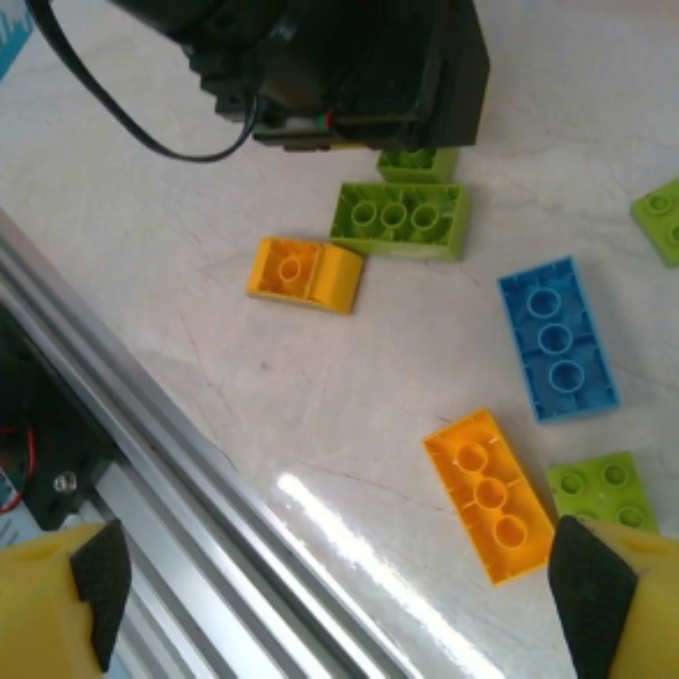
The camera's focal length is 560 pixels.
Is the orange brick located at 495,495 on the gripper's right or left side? right
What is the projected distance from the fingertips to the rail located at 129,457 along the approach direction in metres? around 0.203 m
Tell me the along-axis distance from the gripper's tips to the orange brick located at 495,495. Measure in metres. around 0.106 m
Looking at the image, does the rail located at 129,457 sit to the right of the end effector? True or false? false
